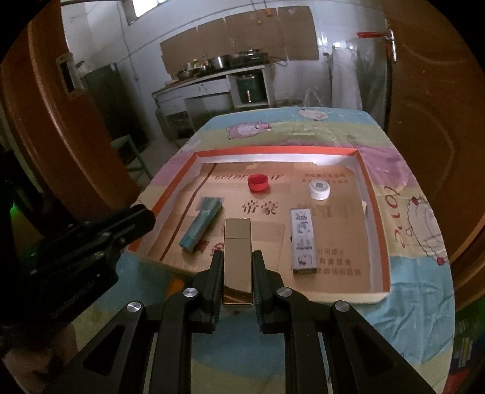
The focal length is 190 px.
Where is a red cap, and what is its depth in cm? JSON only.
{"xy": [258, 183], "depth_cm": 26.3}
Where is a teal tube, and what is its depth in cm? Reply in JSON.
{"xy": [202, 224], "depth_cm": 23.6}
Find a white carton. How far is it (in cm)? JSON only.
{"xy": [303, 239], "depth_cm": 18.7}
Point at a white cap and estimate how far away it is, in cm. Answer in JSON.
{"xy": [319, 190], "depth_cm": 22.5}
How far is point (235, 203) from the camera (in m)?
0.26
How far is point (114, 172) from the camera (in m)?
0.30
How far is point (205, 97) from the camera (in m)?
1.76
